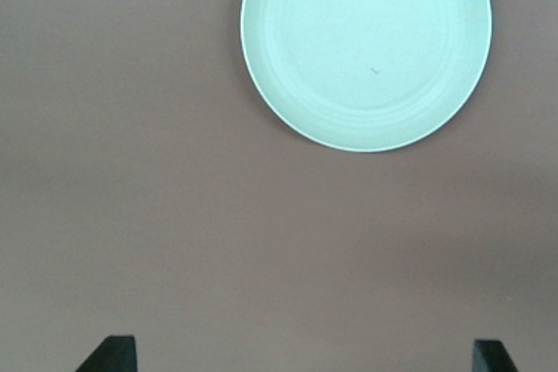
**is the green plate at x=368, y=8 on the gripper's right side**
Yes

**How far must the end effector move forward until its tips are level with the green plate at x=368, y=8?**
Approx. 38.3 centimeters.

